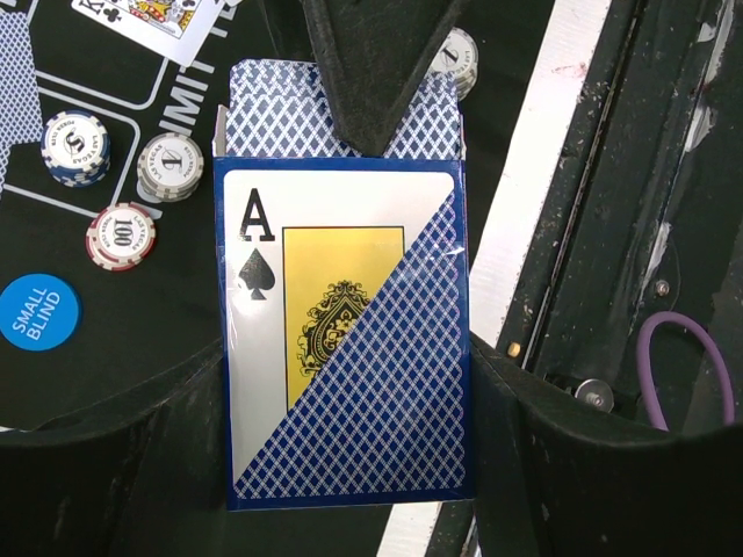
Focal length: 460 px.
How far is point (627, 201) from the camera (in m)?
0.343
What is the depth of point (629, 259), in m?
0.341
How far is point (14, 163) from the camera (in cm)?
29.8
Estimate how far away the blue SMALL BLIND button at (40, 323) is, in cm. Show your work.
Real size ≈ 5.0 cm
Endpoints: (40, 274), (40, 351)
Size in pixels = 351 − 274 = 77 px
Distance from the camera = focal length × real size / size in pixels = 460 × 5.0 / 77 = 29.9 cm
